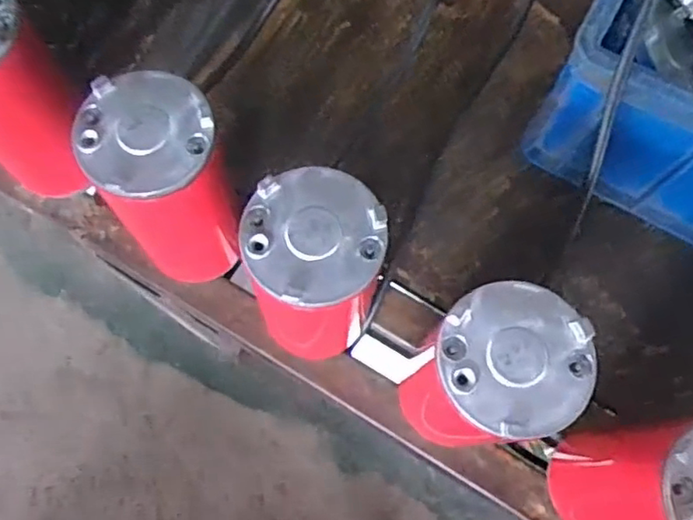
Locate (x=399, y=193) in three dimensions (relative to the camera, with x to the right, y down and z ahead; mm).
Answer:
(43, -55, 505)

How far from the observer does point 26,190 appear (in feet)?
1.609

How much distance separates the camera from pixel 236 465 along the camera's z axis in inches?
49.51

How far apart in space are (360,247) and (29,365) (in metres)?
1.219

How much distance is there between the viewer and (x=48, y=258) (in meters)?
1.470

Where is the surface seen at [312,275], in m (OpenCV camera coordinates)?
(-0.017, 0.008, 0.309)

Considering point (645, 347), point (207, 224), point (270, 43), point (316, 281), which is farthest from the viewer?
point (270, 43)

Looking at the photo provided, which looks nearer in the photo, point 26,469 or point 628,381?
point 628,381

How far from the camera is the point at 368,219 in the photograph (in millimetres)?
319

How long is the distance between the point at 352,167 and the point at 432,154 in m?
0.068

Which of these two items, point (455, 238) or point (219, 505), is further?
point (219, 505)

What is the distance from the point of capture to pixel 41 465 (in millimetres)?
1188

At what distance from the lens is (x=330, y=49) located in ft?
1.815

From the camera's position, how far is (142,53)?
550 mm

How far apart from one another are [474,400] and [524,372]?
2.8cm

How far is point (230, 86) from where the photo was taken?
53.0 centimetres

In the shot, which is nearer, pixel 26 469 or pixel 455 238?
pixel 455 238

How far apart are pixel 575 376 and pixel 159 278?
0.315 m

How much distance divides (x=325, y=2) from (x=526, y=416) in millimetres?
428

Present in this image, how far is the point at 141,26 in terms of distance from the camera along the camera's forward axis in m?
0.555

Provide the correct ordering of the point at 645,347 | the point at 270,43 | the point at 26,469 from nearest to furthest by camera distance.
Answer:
1. the point at 645,347
2. the point at 270,43
3. the point at 26,469

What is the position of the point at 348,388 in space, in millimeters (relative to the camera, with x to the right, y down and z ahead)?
(2, 96, 460)

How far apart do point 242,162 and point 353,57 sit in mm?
150
